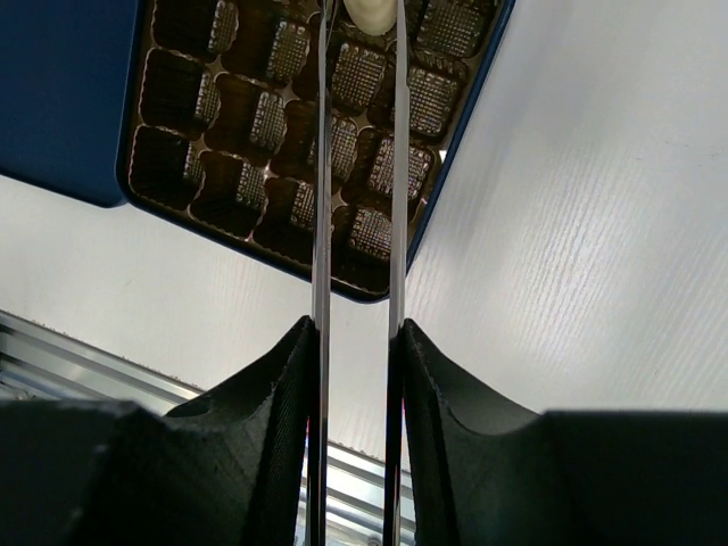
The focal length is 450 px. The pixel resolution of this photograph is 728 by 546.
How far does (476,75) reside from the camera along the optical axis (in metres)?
0.20

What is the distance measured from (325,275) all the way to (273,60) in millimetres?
186

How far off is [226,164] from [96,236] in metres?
0.15

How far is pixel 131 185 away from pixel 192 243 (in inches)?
2.81

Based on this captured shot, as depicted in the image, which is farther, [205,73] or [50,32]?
[50,32]

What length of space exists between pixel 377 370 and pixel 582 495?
0.973 ft

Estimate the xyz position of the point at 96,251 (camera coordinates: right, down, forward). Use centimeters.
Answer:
(-21.5, -1.6, 35.3)

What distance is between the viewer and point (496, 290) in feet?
0.93

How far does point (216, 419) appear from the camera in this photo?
6.6cm

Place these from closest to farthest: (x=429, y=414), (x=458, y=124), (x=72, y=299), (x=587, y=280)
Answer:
(x=429, y=414) < (x=458, y=124) < (x=587, y=280) < (x=72, y=299)

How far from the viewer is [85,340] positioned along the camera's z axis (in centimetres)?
38.2

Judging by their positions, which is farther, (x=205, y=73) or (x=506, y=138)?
(x=205, y=73)

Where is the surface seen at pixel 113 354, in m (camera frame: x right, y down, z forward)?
(-0.217, 0.070, 0.379)

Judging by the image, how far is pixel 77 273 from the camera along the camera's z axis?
0.36 m

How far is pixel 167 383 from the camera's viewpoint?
373 mm

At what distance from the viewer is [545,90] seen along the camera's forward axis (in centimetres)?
24.7

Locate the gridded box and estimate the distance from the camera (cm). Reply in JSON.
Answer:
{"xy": [171, 91], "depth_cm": 26.6}

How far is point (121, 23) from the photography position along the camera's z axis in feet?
0.97
